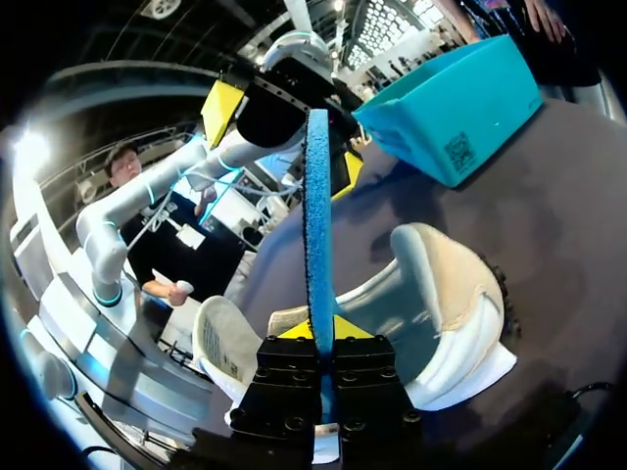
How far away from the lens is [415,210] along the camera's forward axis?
0.280 metres

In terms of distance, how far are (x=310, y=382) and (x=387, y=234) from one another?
0.259m

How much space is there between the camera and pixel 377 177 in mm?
454

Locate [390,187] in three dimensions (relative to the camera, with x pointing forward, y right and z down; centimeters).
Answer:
(38.2, 12.3, -10.4)

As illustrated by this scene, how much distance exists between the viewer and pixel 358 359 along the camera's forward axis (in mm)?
70

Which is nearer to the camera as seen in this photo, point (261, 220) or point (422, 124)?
point (422, 124)

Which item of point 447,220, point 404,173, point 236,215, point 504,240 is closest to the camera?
point 504,240

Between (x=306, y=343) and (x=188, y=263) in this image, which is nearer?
(x=306, y=343)

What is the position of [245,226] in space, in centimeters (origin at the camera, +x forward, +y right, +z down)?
(357.4, -150.1, -25.8)

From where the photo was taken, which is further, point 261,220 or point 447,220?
point 261,220

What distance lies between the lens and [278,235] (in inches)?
31.32

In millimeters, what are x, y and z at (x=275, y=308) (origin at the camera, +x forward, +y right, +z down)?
(405, -107, 142)

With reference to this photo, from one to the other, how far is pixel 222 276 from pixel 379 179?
83.4 cm

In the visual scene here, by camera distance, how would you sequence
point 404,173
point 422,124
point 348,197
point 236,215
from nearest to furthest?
point 422,124
point 404,173
point 348,197
point 236,215

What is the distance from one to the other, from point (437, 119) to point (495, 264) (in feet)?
0.571

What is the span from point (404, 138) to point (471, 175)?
0.116 m

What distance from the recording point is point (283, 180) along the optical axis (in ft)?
9.027

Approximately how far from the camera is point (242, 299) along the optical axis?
0.632 meters

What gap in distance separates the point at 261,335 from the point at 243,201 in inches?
148.52

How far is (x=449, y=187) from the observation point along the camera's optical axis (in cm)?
24.9

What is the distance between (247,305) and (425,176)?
553 millimetres

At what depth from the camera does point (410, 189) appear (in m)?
0.322

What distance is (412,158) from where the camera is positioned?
0.314 metres
